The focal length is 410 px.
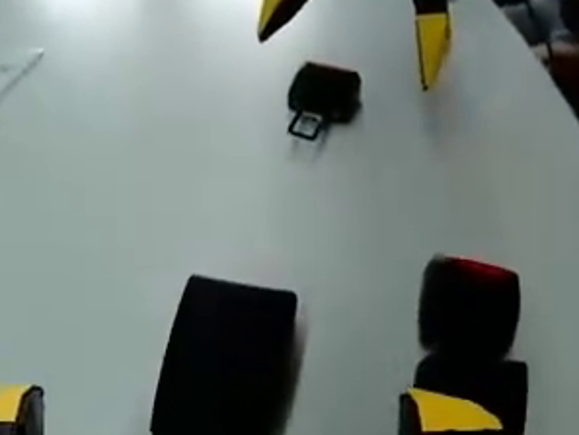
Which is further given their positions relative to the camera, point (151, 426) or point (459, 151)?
point (459, 151)

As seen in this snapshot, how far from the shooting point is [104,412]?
0.16m

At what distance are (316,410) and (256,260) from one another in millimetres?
86

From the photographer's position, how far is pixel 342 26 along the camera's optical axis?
41.0 cm

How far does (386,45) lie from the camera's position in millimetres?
386

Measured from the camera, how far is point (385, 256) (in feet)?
0.75

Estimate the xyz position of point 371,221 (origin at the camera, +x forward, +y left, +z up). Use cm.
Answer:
(24.3, -4.9, -0.3)

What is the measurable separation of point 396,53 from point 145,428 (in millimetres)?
377

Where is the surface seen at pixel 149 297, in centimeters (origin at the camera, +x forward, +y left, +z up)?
(20.1, 7.1, -4.2)

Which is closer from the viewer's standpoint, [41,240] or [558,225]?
[41,240]

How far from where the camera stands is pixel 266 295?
0.17 m

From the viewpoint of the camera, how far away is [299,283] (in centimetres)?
21.4

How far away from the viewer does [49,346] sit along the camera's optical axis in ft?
0.58

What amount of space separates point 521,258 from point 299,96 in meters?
0.19

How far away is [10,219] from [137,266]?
0.330 ft

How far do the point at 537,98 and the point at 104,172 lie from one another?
40.1cm

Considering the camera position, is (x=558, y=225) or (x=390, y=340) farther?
(x=558, y=225)

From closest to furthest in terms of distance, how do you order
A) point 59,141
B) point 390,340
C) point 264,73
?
point 390,340
point 59,141
point 264,73

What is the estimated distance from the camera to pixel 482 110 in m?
0.33

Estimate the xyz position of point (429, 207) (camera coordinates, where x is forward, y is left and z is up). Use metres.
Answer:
(0.253, -0.090, 0.005)

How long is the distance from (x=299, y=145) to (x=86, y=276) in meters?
0.16

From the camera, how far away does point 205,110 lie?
302 mm

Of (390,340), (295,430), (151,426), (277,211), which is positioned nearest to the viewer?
(151,426)
